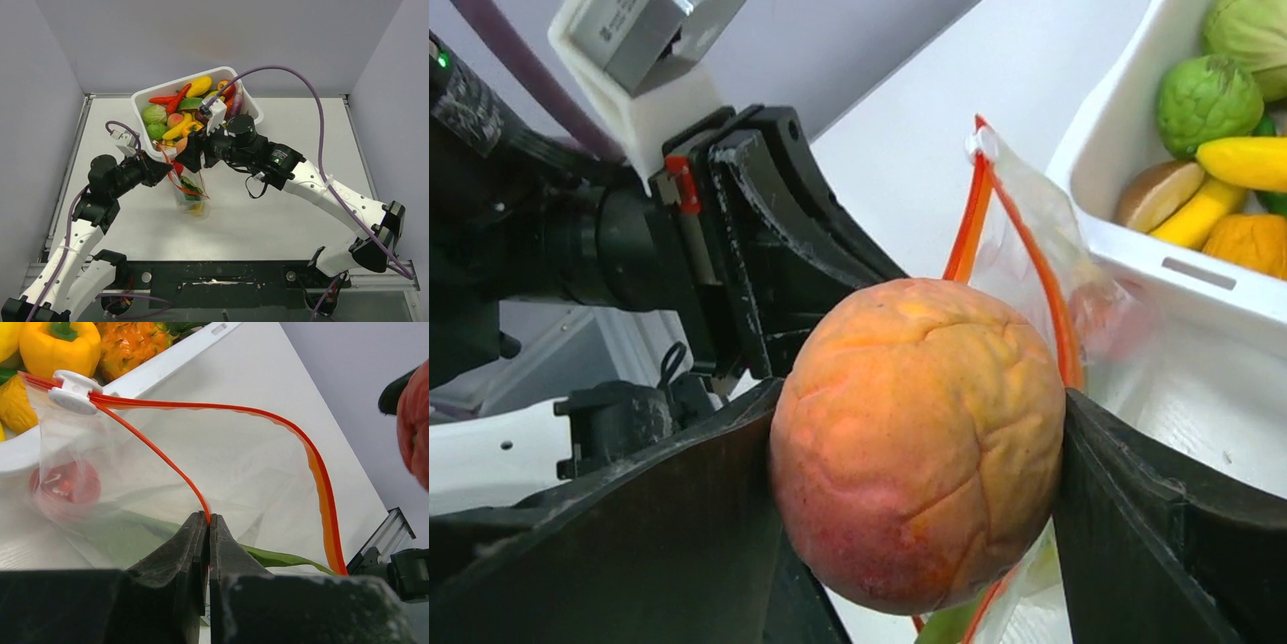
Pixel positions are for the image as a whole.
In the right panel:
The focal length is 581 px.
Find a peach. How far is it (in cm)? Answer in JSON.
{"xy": [923, 437], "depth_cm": 9.4}
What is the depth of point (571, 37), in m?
0.167
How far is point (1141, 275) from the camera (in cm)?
32.0
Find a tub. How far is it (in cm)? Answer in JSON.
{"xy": [1275, 322], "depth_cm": 28.8}
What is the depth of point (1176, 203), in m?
0.436
